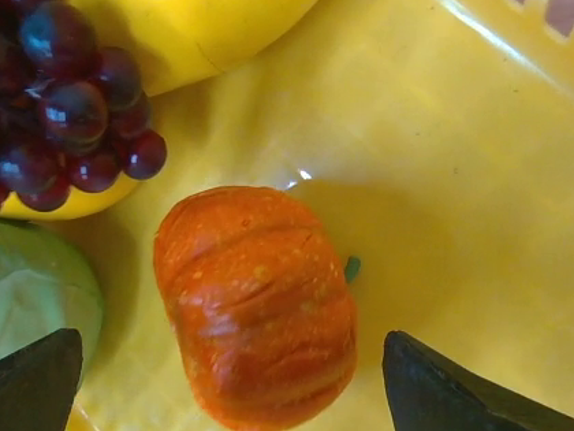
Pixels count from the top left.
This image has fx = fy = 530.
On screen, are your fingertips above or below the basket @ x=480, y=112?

below

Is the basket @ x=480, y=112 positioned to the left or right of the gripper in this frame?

right

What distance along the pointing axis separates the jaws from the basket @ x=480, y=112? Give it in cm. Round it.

7 centimeters

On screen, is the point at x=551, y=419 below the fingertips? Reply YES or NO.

YES

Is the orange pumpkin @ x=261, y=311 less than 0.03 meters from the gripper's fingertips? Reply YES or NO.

YES

